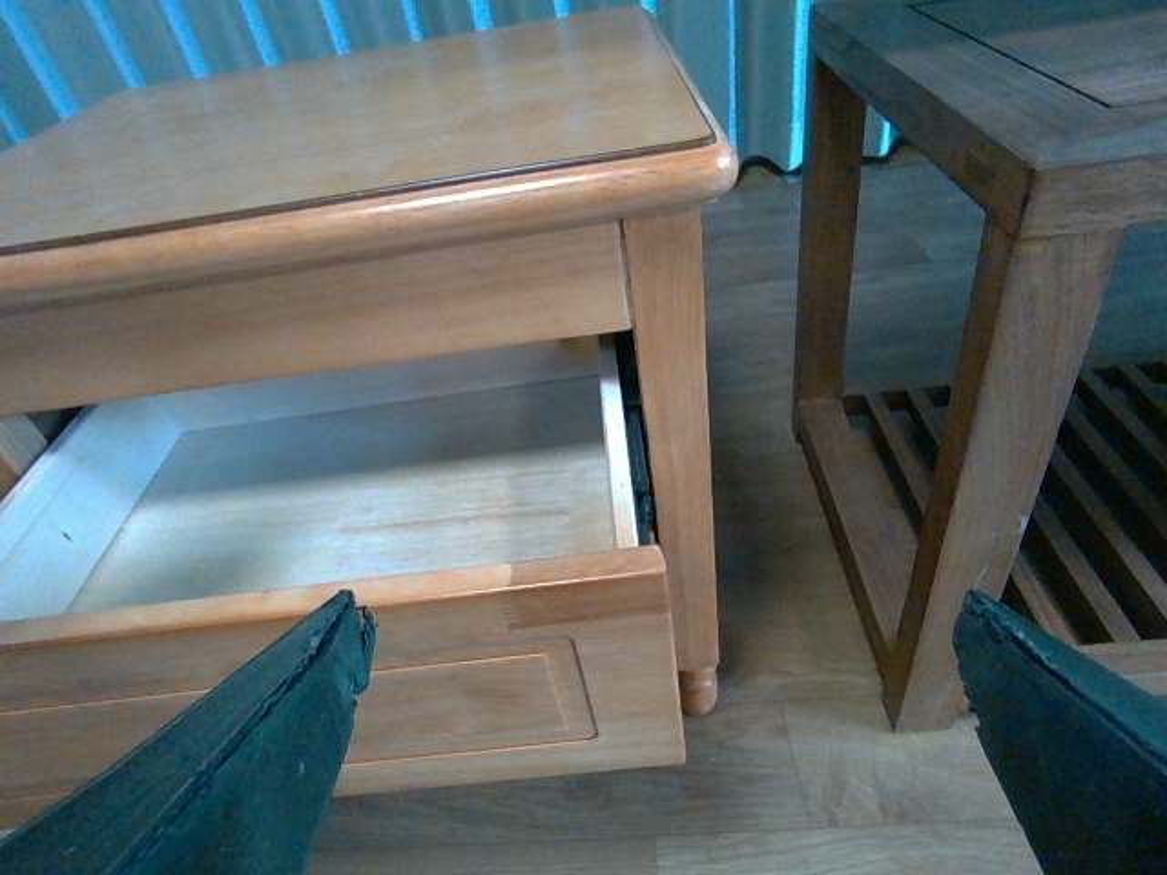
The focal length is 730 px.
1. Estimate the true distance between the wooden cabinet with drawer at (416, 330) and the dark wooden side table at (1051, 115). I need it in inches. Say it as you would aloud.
Thirteen inches
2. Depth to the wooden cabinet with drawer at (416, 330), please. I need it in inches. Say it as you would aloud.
Fifteen inches
